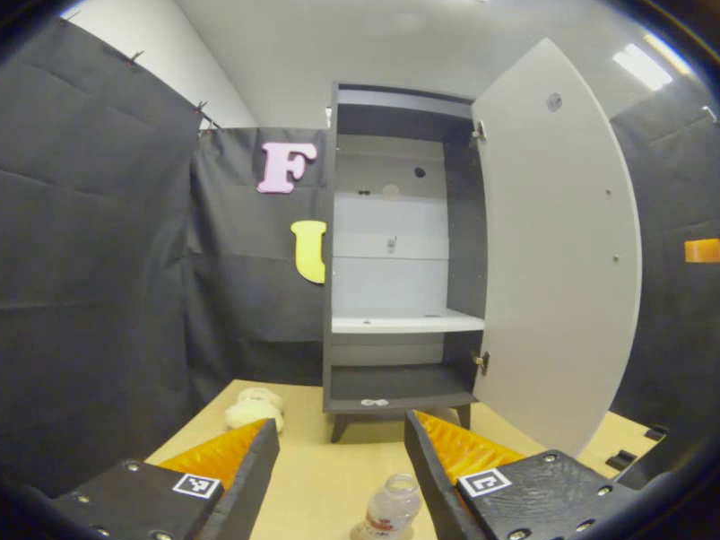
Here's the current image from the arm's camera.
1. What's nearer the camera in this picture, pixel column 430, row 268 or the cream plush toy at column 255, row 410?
The cream plush toy at column 255, row 410, I think.
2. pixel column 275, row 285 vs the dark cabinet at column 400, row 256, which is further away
My answer is pixel column 275, row 285.
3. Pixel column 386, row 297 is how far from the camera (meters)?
Pixel column 386, row 297 sits about 0.877 m away.
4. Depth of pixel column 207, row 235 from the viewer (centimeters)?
Roughly 114.0 cm from the viewpoint.
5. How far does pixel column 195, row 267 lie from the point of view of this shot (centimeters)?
About 111.7 cm from the camera.
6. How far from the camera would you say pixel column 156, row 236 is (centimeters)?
93.8 cm, roughly.
